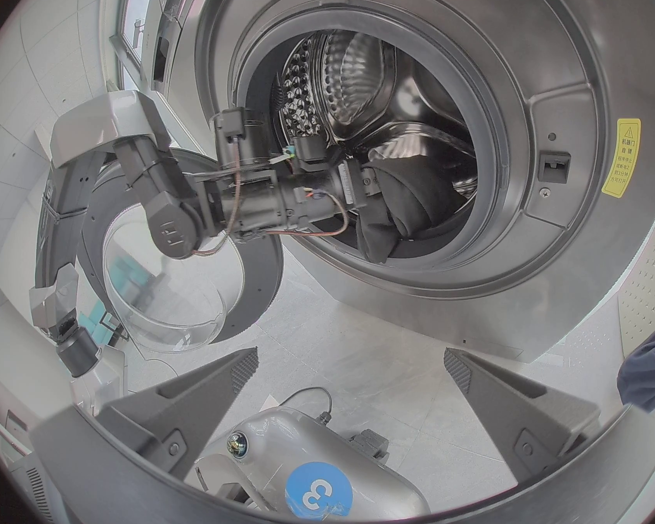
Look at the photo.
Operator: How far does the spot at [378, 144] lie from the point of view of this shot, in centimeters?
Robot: 45.1cm
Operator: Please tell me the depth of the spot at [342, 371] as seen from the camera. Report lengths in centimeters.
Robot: 53.9cm
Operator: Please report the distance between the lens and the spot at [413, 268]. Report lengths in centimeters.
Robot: 26.7cm
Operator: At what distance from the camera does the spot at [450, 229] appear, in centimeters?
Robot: 23.2cm
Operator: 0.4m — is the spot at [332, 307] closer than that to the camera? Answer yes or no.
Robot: no
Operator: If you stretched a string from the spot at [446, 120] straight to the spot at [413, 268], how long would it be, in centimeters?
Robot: 29.4cm
